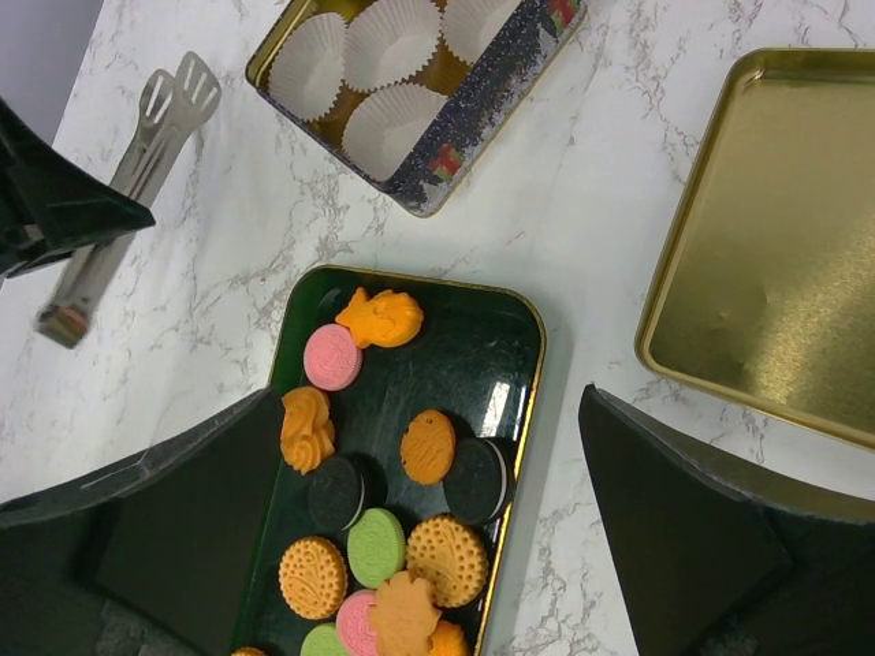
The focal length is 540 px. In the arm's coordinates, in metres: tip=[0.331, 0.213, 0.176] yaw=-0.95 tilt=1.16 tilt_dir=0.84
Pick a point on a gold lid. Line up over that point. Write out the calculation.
Gold lid: at (779, 260)
Going straight down, the gripper lands at: (564, 429)
Error right in the image ≈ 0.112 m
Error up in the image ≈ 0.075 m
Image right, in the arm's axes = (cos(yaw), sin(yaw)) = (cos(-0.95), sin(-0.95)) = (0.582, -0.813)
Image up, in the arm's axes = (-sin(yaw), cos(yaw)) = (0.813, 0.582)
Move = error right × image right + error up × image up = 0.112 × (0.582, -0.813) + 0.075 × (0.813, 0.582) = (0.126, -0.047) m
New position = tip + move = (0.331, 0.213) + (0.126, -0.047) = (0.457, 0.166) m
Distance to move = √(0.126² + (-0.047)²) = 0.134 m
Lined up before the move (within 0.02 m)? 0.134 ≥ 0.02, so no
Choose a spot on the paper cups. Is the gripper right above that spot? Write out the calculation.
Paper cups: at (390, 41)
Going straight down, the gripper lands at: (564, 429)
Error right in the image ≈ -0.100 m
Error up in the image ≈ 0.274 m
Image right, in the arm's axes = (cos(yaw), sin(yaw)) = (cos(-0.95), sin(-0.95)) = (0.582, -0.813)
Image up, in the arm's axes = (-sin(yaw), cos(yaw)) = (0.813, 0.582)
Move = error right × image right + error up × image up = -0.100 × (0.582, -0.813) + 0.274 × (0.813, 0.582) = (0.165, 0.241) m
New position = tip + move = (0.331, 0.213) + (0.165, 0.241) = (0.496, 0.454) m
Distance to move = √(0.165² + 0.241²) = 0.292 m
Lined up (within 0.02 m)? 0.292 ≥ 0.02, so no
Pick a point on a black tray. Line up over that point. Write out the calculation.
Black tray: at (479, 342)
Going straight down, the gripper lands at: (564, 429)
Error right in the image ≈ -0.045 m
Error up in the image ≈ 0.052 m
Image right, in the arm's axes = (cos(yaw), sin(yaw)) = (cos(-0.95), sin(-0.95)) = (0.582, -0.813)
Image up, in the arm's axes = (-sin(yaw), cos(yaw)) = (0.813, 0.582)
Move = error right × image right + error up × image up = -0.045 × (0.582, -0.813) + 0.052 × (0.813, 0.582) = (0.016, 0.067) m
New position = tip + move = (0.331, 0.213) + (0.016, 0.067) = (0.347, 0.280) m
Distance to move = √(0.016² + 0.067²) = 0.069 m
Lined up before the move (within 0.02 m)? 0.069 ≥ 0.02, so no
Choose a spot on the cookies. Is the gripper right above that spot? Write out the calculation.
Cookies: at (369, 547)
Going straight down, the gripper lands at: (564, 429)
Error right in the image ≈ -0.113 m
Error up in the image ≈ -0.065 m
Image right, in the arm's axes = (cos(yaw), sin(yaw)) = (cos(-0.95), sin(-0.95)) = (0.582, -0.813)
Image up, in the arm's axes = (-sin(yaw), cos(yaw)) = (0.813, 0.582)
Move = error right × image right + error up × image up = -0.113 × (0.582, -0.813) + (-0.065) × (0.813, 0.582) = (-0.119, 0.054) m
New position = tip + move = (0.331, 0.213) + (-0.119, 0.054) = (0.212, 0.267) m
Distance to move = √((-0.119)² + 0.054²) = 0.131 m
Lined up (within 0.02 m)? 0.131 ≥ 0.02, so no
